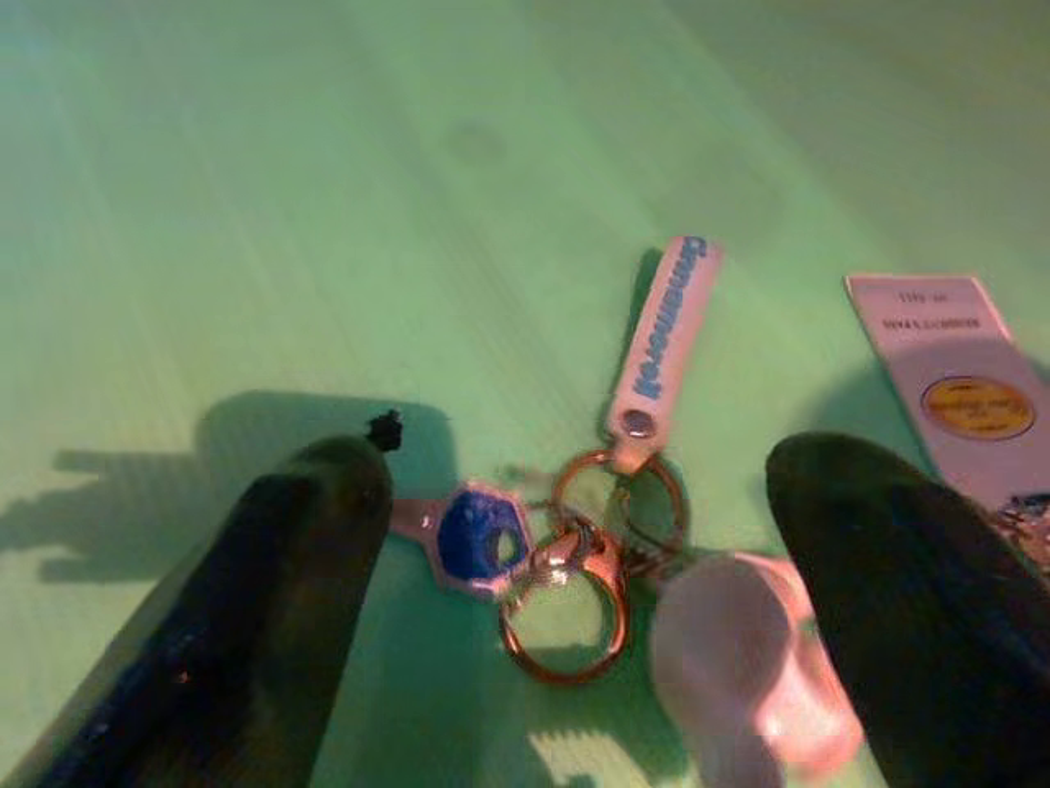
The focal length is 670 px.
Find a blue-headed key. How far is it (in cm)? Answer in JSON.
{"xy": [479, 536], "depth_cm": 14.3}
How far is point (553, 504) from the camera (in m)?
0.155
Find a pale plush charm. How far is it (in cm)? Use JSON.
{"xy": [747, 665], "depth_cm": 11.8}
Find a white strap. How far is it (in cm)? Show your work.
Location: (665, 337)
Endpoints: (630, 345), (687, 362)
Apparent size = √((687 − 630)² + (362 − 345)²) = 59 px
Physical size ≈ 1.6 cm
Distance = focal length × physical size / apparent size = 670 × 1.6 / 59 = 18.2 cm
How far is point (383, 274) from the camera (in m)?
0.176
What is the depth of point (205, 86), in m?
0.193
